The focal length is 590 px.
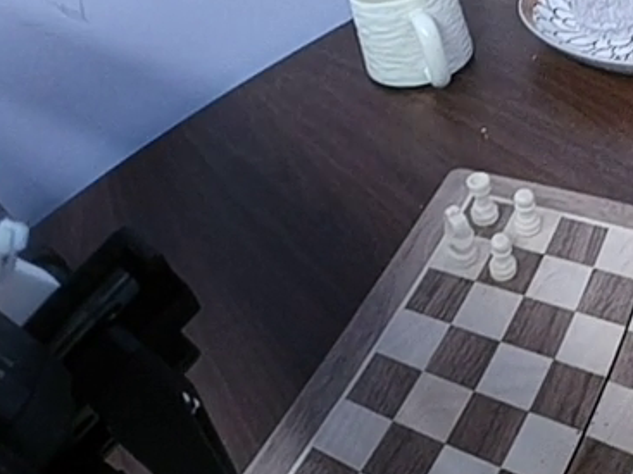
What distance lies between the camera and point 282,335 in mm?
369

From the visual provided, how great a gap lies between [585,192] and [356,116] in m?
0.22

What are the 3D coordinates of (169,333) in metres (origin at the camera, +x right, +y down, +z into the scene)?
(-0.046, 0.030, 0.178)

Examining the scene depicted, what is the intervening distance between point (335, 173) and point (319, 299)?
0.12 metres

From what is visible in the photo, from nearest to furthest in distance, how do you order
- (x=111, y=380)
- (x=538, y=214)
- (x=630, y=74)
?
(x=111, y=380) → (x=538, y=214) → (x=630, y=74)

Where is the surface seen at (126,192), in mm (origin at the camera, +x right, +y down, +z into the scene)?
(-187, -46, 557)

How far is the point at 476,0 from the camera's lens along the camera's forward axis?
1.943 feet

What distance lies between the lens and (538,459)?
0.24 meters

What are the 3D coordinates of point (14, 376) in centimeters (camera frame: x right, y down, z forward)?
(-3.8, 1.7, 6.6)

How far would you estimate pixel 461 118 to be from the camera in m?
0.46

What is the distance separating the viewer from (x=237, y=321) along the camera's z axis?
15.34 inches

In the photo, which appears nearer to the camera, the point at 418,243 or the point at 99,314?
the point at 99,314

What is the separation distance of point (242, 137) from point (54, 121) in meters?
0.23

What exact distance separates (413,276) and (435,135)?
162 millimetres

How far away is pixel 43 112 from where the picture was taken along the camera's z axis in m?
0.59

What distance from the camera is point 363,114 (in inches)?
19.88

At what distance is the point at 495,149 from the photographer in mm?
420

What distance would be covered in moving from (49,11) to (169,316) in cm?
50.1

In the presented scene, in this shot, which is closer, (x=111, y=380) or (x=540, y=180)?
(x=111, y=380)

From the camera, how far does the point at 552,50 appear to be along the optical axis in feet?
1.59

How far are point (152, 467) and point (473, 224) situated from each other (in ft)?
0.86

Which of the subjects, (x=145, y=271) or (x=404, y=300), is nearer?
(x=145, y=271)

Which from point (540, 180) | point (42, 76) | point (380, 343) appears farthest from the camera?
point (42, 76)
